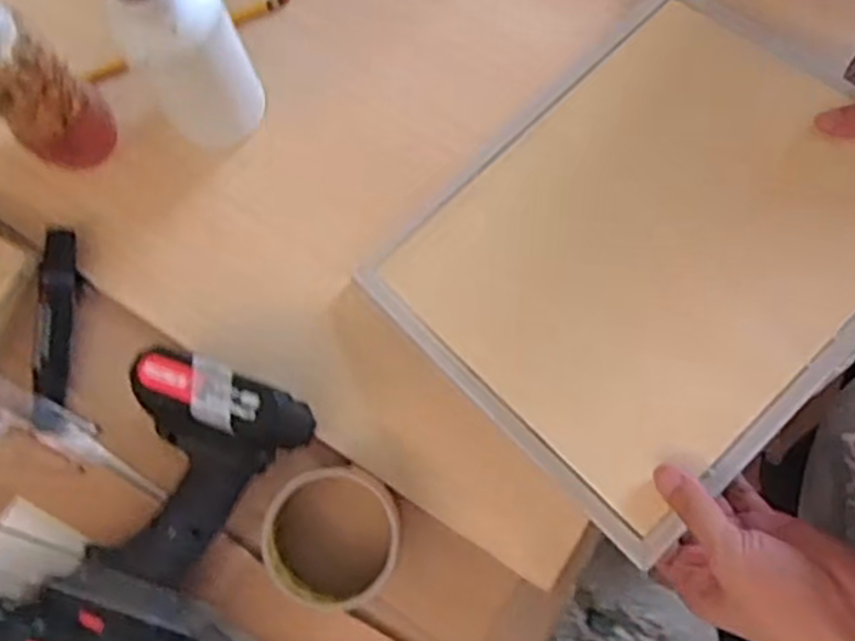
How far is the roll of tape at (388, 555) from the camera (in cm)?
51.9
